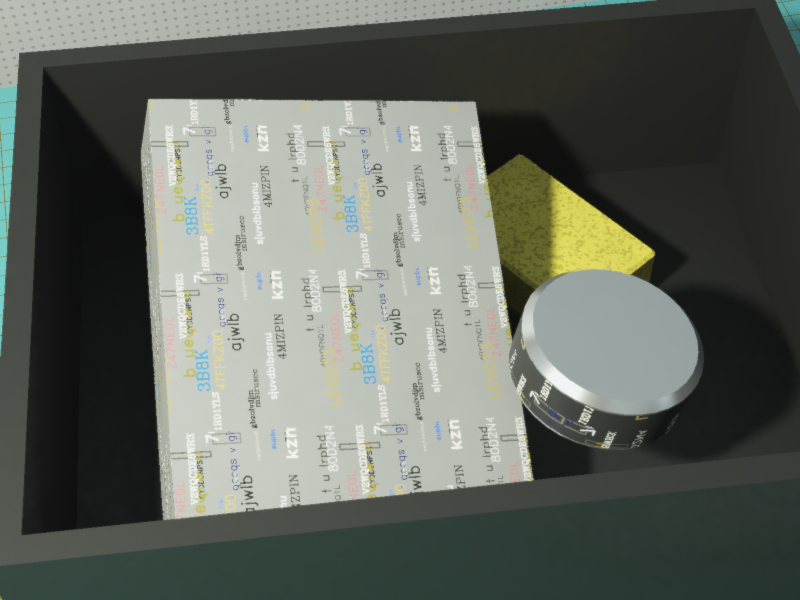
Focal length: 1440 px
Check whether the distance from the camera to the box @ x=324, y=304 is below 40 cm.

No.

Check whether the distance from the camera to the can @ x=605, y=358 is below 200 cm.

Yes.

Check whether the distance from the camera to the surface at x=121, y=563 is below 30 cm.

No.

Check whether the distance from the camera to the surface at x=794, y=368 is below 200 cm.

Yes.

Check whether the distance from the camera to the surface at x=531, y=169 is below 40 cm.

No.

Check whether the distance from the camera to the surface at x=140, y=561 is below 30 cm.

No.

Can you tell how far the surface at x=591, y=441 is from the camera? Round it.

64 cm.

